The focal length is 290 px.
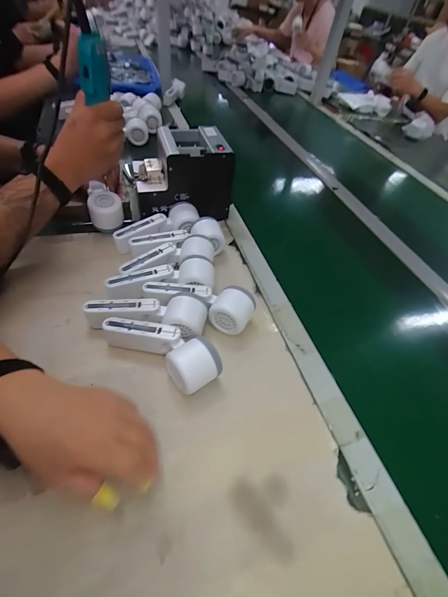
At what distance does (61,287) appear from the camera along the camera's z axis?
454mm

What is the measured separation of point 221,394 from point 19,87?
99.3cm

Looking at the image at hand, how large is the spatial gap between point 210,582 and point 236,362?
0.23m

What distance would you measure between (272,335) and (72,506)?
0.31 metres

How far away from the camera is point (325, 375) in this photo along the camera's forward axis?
410 mm

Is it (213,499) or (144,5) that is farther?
(144,5)

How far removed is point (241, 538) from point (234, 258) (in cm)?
40.6

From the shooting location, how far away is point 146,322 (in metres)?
0.39

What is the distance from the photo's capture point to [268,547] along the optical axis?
0.28m

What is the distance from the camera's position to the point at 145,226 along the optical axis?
515 millimetres

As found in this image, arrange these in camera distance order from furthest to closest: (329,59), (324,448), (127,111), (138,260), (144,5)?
1. (144,5)
2. (329,59)
3. (127,111)
4. (138,260)
5. (324,448)

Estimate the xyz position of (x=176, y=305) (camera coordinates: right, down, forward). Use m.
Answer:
(-0.068, 0.010, 0.409)

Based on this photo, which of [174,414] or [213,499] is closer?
[213,499]

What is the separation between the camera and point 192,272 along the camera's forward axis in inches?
18.41

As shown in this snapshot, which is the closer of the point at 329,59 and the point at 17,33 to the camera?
the point at 17,33

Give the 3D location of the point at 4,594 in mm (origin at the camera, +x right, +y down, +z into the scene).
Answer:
(-185, 249, 243)

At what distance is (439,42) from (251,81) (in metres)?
0.81

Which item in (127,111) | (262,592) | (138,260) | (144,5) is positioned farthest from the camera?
(144,5)

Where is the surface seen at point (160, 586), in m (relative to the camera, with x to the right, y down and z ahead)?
(-0.056, 0.256, 0.257)

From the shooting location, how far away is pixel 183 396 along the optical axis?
14.50 inches

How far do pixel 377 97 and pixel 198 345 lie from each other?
4.521 feet

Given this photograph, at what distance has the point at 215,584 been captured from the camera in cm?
25.9

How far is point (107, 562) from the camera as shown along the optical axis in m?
0.27
